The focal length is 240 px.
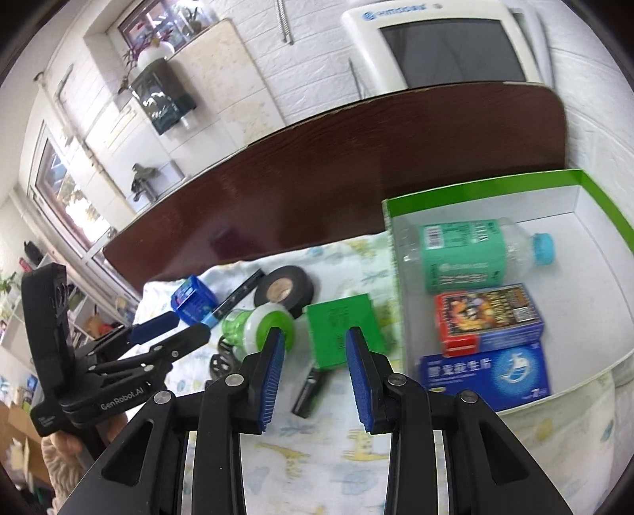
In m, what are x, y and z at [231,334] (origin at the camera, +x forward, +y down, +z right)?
(0.219, 0.067, -0.079)

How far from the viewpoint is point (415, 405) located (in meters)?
0.061

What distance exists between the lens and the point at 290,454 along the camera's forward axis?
16.5cm

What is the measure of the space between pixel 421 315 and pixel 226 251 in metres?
0.273

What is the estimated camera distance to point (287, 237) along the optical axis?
1.004 feet

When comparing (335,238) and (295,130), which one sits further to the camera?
(335,238)

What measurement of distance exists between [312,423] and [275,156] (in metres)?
0.256

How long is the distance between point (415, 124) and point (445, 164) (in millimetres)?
53

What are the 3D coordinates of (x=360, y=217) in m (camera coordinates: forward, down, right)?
(0.267, -0.054, 0.054)

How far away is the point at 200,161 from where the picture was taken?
2.586 feet

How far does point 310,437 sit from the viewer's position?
171 millimetres

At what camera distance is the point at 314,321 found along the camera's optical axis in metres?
0.208

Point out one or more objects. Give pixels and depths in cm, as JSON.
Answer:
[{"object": "bottle", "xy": [476, 254], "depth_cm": 16.5}, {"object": "green tray", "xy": [495, 190], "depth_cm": 19.1}]

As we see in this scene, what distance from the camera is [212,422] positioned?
0.054 metres

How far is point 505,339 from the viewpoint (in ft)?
0.423

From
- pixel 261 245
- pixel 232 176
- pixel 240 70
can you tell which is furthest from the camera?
pixel 240 70

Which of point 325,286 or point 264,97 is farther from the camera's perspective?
point 264,97

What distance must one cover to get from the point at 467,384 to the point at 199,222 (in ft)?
1.153
